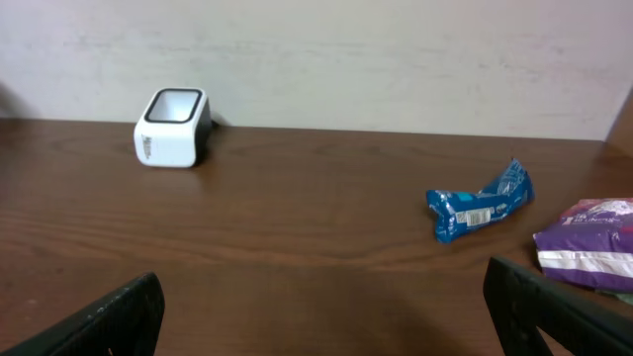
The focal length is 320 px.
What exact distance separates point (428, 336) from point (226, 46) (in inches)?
20.08

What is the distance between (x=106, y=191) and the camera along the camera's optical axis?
42.2 cm

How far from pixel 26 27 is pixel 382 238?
2.176 ft

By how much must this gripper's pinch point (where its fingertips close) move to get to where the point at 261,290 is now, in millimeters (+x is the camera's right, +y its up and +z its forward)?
(-48, -69, 199)

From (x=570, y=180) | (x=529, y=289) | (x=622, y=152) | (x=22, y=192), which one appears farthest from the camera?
(x=622, y=152)

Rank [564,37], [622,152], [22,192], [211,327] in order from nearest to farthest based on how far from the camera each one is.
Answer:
[211,327]
[22,192]
[564,37]
[622,152]

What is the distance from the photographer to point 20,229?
35.4cm

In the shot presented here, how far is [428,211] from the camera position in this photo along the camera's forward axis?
40.5 centimetres

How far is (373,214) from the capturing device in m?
0.397

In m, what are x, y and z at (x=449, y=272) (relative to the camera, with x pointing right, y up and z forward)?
(0.136, -0.096, 0.319)

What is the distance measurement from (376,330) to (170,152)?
1.182 ft

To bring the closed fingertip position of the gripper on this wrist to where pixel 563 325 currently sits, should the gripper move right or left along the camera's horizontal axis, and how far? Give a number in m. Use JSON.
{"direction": "right", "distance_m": 0.051}

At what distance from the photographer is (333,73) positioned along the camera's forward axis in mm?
563

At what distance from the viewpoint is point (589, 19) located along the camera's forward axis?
0.510 metres

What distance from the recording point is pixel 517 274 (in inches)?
3.18

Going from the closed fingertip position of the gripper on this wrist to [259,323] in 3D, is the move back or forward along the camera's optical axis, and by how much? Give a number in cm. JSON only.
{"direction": "forward", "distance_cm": 17.0}

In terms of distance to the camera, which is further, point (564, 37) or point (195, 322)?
point (564, 37)

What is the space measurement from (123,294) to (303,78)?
0.531m

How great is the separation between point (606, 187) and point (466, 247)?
0.299 m

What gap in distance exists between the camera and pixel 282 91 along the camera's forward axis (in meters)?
0.580

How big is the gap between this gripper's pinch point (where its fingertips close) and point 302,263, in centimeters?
23.6

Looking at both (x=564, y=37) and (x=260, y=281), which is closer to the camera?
(x=260, y=281)

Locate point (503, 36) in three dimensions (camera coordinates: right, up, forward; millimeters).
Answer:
(315, 233, 526)

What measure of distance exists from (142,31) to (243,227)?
39.9 centimetres

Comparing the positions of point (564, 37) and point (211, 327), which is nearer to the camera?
point (211, 327)

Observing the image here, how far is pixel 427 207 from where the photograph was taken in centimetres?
41.3

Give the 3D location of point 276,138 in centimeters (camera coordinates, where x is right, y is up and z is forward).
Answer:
(-6.6, 6.7, 57.5)
